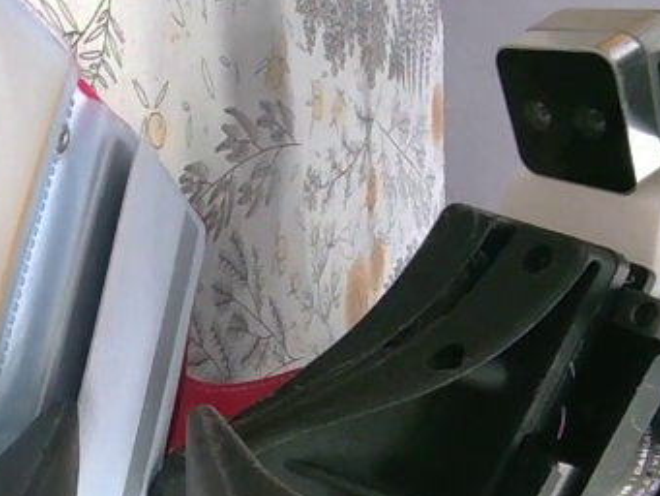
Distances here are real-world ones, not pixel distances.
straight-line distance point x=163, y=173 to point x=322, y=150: 16 cm
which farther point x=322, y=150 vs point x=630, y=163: point x=322, y=150
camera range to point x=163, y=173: 19 cm
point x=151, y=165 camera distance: 18 cm
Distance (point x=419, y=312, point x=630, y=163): 6 cm
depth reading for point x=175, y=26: 22 cm
